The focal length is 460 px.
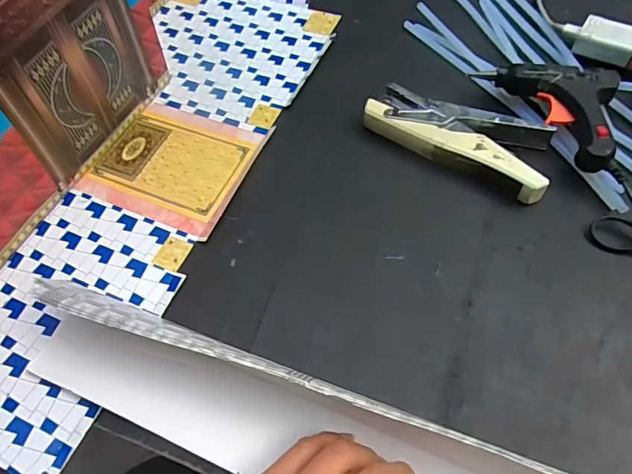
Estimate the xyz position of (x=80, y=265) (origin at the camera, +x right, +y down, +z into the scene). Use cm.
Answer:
(-19.5, 2.4, 38.0)

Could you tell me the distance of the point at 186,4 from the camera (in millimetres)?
562

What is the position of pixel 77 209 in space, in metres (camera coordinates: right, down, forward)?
(-0.214, -0.024, 0.411)

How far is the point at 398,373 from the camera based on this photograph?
0.322 metres

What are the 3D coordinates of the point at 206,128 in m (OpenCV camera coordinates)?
(-0.109, -0.107, 0.454)

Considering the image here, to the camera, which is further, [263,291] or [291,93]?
[291,93]

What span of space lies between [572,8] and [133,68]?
47.4 cm

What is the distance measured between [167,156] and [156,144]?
0.020 m

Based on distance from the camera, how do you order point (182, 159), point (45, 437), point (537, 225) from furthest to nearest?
1. point (182, 159)
2. point (537, 225)
3. point (45, 437)

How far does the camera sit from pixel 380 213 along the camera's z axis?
0.393m

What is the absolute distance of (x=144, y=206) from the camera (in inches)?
16.15

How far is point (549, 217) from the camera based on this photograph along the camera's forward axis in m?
0.376

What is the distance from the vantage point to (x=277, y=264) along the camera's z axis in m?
0.373

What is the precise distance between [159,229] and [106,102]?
12.9 centimetres

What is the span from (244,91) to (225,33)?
10.3 cm

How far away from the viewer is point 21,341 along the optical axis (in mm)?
345

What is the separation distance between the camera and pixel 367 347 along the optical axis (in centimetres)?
33.4

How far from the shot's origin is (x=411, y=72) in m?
0.472

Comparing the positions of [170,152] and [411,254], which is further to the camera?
[170,152]

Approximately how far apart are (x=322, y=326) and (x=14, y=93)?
277mm

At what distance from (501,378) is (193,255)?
25.3 cm

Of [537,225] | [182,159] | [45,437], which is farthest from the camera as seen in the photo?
[182,159]

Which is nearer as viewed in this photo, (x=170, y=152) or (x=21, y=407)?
(x=21, y=407)
